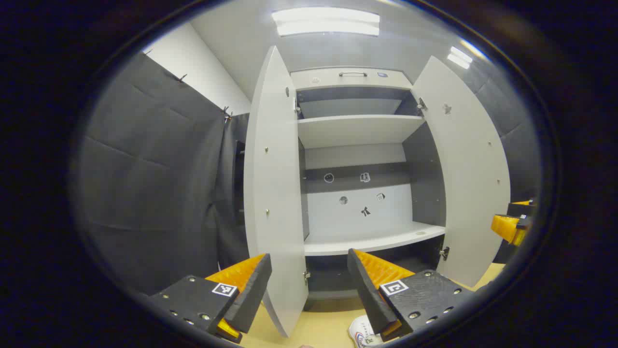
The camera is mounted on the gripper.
Query: What distance is the surface at (356, 181) from the camera at?
Result: 63.1 cm
Query: Please compute the straight-line distance between the surface at (374, 194) and the surface at (244, 136).
Result: 98.2 cm
Query: which one closer to camera, the surface at (207, 266) or the surface at (373, 201)?
Result: the surface at (373, 201)
Query: The surface at (244, 136) is it farther from camera than the surface at (315, 188)? Yes or no?
Result: yes
Query: Can you tell how far the surface at (374, 194) is from the camera?
Result: 61.3 cm
Query: I want to know how far the surface at (338, 186) is from the camera.
Result: 63.5 cm
